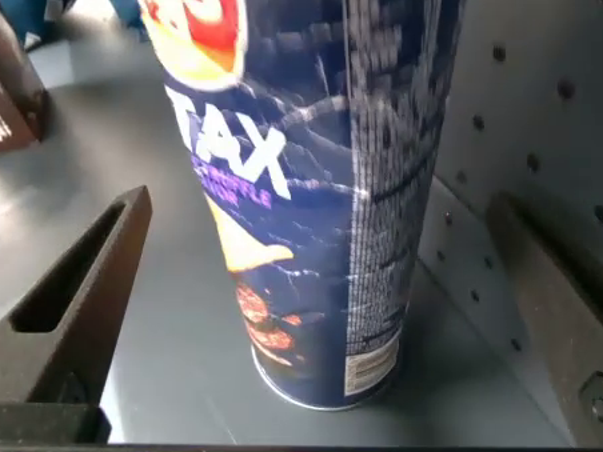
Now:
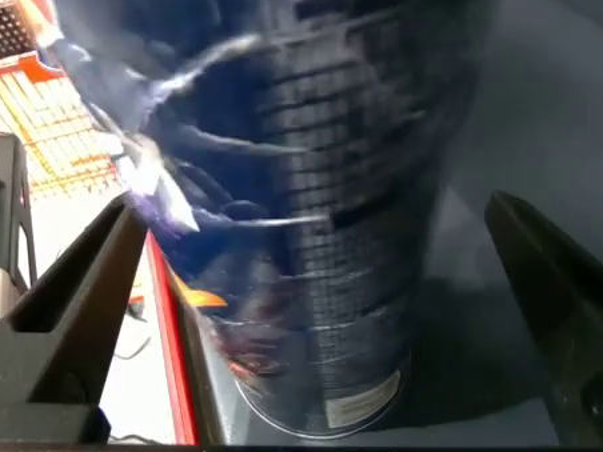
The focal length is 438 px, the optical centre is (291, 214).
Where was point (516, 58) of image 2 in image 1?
hidden
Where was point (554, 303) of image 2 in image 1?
on the gripper
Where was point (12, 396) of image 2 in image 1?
on the gripper
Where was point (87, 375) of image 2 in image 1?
on the gripper
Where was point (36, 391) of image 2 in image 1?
on the gripper
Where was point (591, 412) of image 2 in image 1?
on the gripper
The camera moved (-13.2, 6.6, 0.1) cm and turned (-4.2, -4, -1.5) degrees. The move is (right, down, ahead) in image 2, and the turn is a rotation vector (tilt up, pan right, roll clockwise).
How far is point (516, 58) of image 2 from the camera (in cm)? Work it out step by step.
Same point in image 1: hidden, so can't triangulate
Depth by eye ≈ 29.5 cm
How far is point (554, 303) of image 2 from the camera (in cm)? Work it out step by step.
Same point in image 1: it moves with the camera, so can't triangulate
Depth by eye ≈ 9.2 cm
